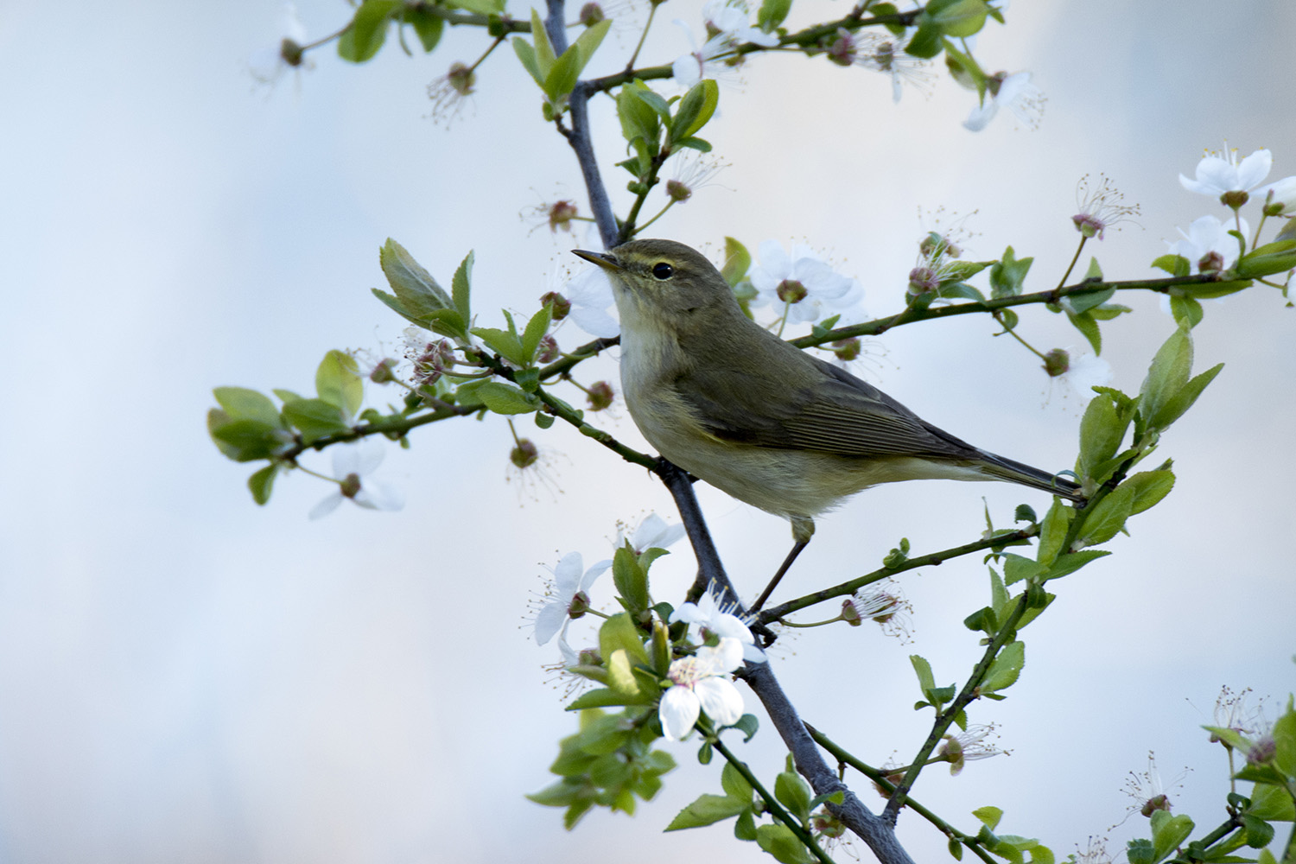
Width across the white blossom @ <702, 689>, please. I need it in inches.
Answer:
0.9 in
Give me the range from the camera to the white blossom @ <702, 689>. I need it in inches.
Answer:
11.3 in
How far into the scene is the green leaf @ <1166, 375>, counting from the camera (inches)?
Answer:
12.0 in
